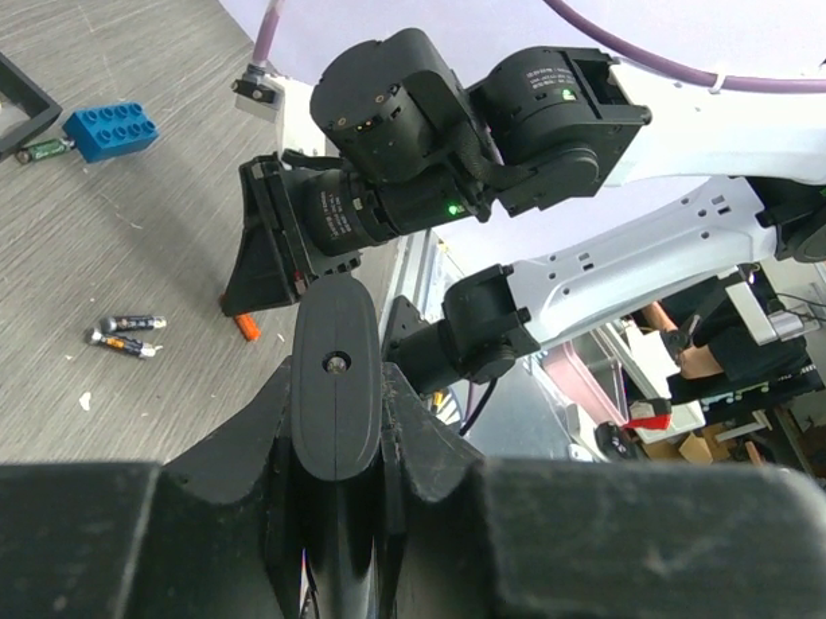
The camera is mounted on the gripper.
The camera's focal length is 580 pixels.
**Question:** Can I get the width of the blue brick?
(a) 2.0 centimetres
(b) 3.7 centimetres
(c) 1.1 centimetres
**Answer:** b

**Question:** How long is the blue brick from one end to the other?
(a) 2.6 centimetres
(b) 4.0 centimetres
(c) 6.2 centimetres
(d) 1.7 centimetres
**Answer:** c

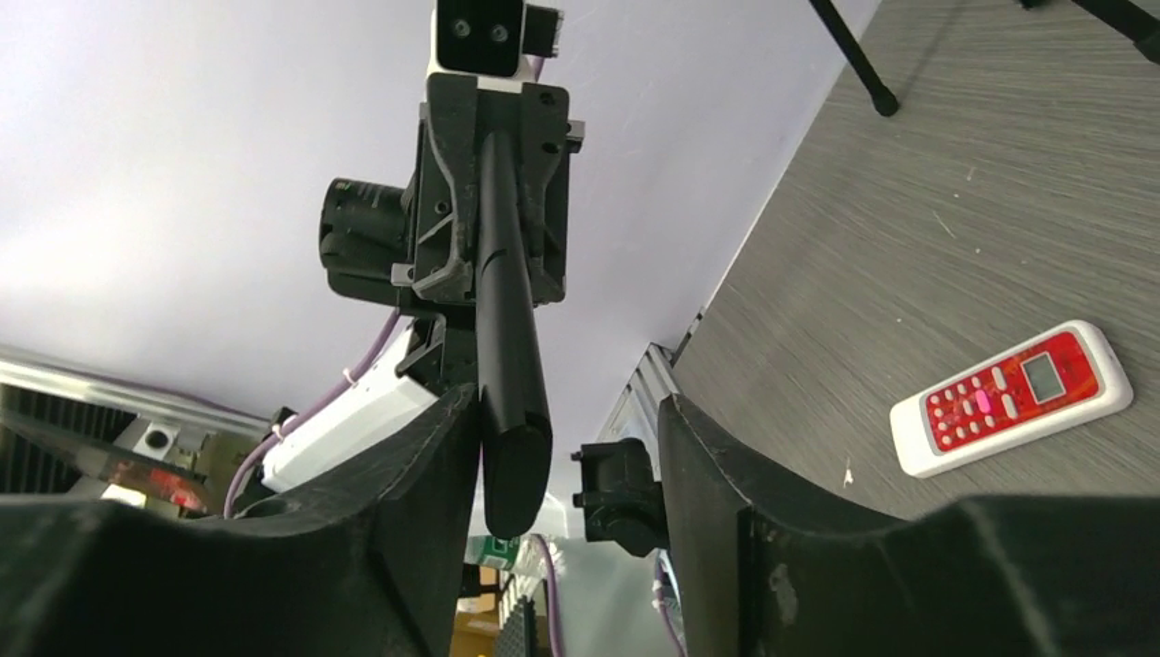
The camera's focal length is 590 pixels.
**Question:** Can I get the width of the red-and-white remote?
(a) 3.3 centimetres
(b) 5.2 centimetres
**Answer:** b

